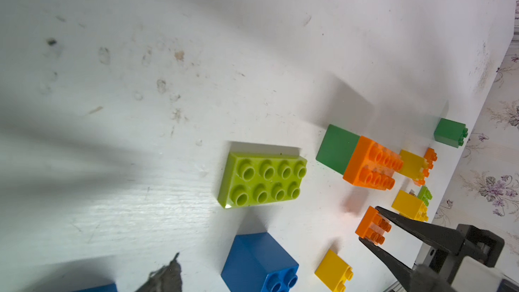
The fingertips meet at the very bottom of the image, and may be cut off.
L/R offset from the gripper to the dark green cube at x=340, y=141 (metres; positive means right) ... +0.036
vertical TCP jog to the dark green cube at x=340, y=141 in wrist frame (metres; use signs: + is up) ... +0.004
